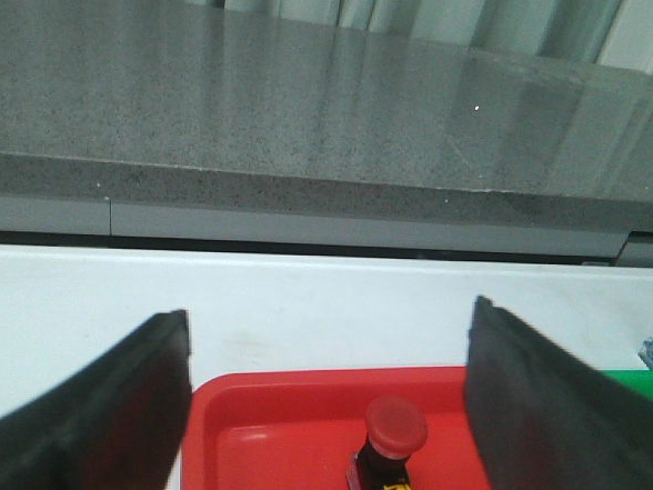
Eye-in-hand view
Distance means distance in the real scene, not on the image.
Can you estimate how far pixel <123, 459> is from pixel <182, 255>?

484 mm

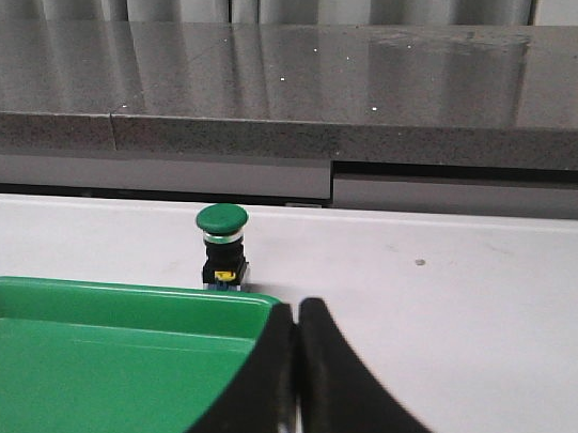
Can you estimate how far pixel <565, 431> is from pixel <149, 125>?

432 mm

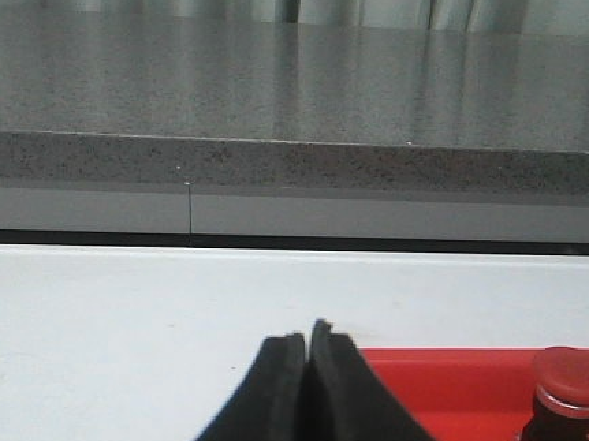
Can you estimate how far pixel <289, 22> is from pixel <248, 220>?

562 mm

